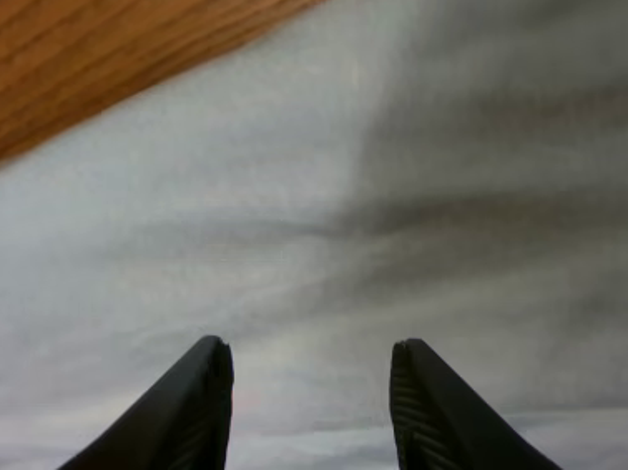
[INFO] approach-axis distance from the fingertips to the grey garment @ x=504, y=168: 6.4 cm
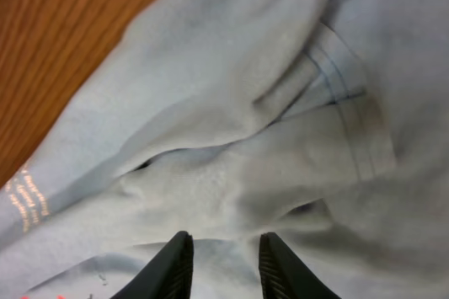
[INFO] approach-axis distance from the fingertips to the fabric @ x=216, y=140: 7.4 cm
